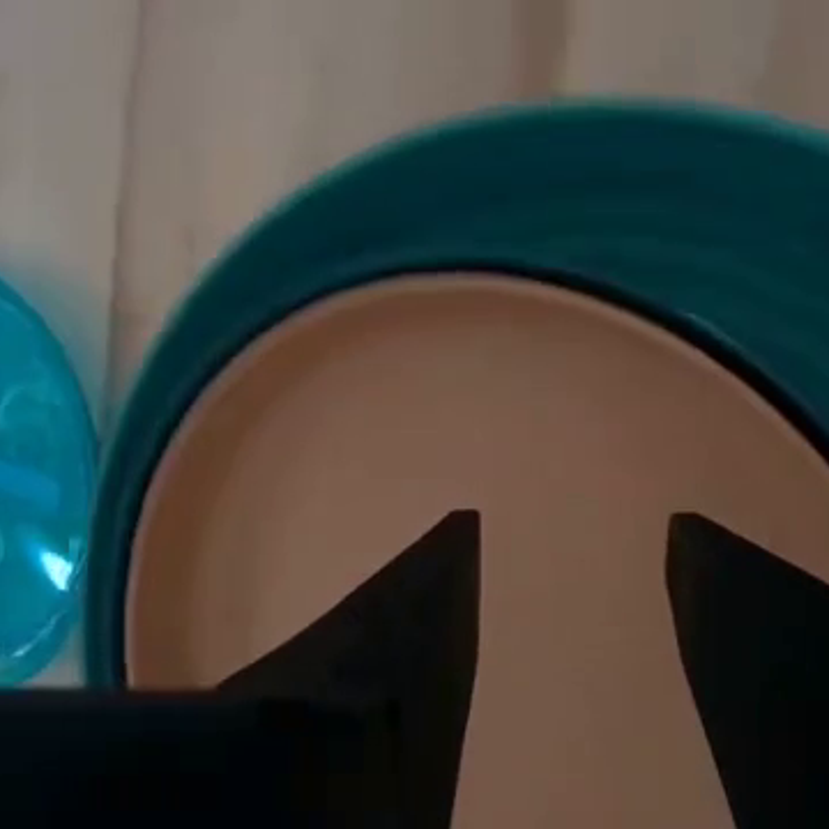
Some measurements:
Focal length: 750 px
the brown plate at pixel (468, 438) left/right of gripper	left
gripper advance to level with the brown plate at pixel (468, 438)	6 cm
